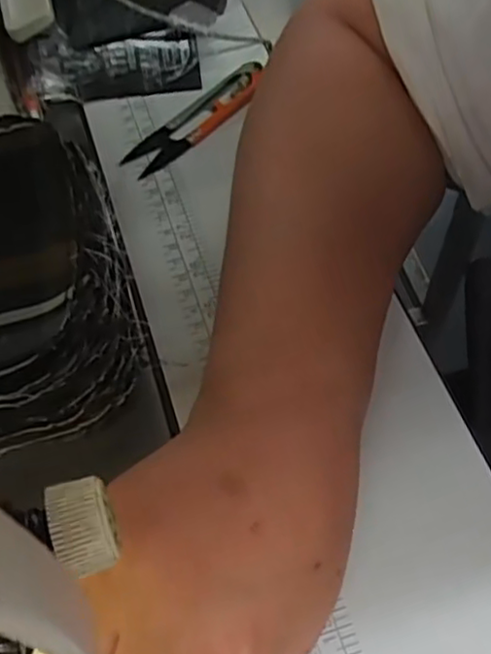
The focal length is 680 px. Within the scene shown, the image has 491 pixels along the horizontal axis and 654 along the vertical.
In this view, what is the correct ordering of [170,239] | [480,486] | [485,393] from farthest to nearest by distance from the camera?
[485,393] > [170,239] > [480,486]

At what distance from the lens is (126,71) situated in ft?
1.295

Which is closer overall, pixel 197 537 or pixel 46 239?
pixel 197 537

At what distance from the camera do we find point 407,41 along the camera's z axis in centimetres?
29.1

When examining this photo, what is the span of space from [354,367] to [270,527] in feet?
0.235

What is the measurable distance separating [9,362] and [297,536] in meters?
0.115

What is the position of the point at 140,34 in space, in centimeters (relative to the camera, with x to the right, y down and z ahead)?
(-5.7, -16.0, 38.2)

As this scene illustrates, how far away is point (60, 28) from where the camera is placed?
349 mm

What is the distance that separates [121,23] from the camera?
1.203ft

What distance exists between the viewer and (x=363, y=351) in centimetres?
25.8

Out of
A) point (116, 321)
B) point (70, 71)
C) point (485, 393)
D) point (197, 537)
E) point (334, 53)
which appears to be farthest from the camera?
point (485, 393)

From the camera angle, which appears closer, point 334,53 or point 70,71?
point 334,53

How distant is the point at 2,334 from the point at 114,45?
0.206 meters

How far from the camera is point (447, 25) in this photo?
0.279m

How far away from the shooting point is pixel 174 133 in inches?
15.00

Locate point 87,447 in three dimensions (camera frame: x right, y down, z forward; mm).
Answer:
(-68, 52, 291)

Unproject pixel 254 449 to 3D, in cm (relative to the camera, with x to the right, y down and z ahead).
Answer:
(0.3, 4.1, 22.4)

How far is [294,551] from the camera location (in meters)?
0.204

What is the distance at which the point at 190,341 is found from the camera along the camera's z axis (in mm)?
313

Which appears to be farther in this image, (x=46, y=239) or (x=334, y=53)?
(x=334, y=53)

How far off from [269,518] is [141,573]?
0.042m

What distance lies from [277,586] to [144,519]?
47mm

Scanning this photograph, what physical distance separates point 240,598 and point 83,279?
0.421ft
